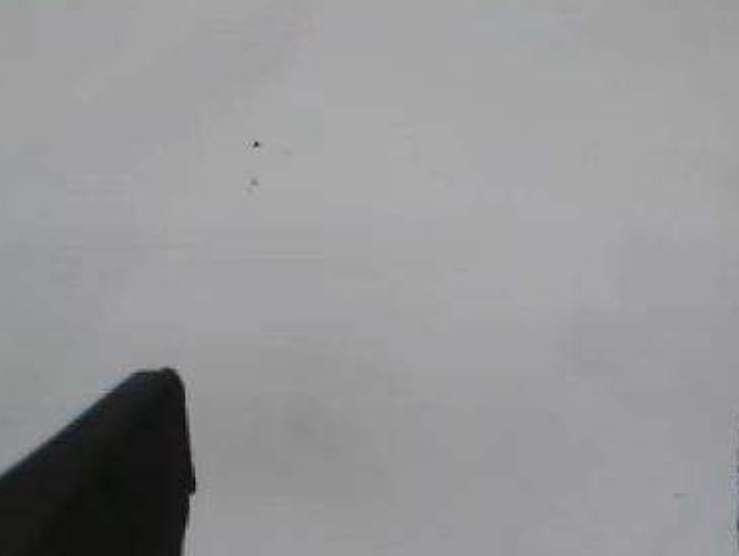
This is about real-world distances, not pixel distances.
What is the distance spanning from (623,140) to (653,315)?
0.082 metres

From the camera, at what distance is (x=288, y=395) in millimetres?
372

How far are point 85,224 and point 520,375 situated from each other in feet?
0.584

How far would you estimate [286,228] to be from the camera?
408mm

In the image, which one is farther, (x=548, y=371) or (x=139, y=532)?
(x=548, y=371)

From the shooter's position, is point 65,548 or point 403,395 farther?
point 403,395

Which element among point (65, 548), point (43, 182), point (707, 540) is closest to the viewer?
point (65, 548)

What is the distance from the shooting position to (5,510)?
93mm

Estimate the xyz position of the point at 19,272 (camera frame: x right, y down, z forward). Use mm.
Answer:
(-130, -3, 406)

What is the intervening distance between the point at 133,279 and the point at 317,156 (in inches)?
3.40

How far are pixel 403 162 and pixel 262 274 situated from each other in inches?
2.92

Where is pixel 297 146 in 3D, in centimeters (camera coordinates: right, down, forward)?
(-3.0, -5.4, 42.9)

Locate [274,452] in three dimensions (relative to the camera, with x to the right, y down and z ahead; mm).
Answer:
(-32, 59, 362)

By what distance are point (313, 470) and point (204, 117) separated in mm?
162

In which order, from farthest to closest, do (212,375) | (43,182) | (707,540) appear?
(43,182) > (212,375) > (707,540)

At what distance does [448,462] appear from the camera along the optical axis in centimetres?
35.6

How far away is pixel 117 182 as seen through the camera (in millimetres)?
424

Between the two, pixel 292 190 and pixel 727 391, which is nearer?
pixel 727 391

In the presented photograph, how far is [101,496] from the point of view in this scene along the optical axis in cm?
10.1

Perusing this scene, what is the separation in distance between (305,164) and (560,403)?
143 mm

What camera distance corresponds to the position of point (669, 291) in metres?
0.383

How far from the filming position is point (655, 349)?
0.371 meters

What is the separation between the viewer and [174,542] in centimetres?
12.2
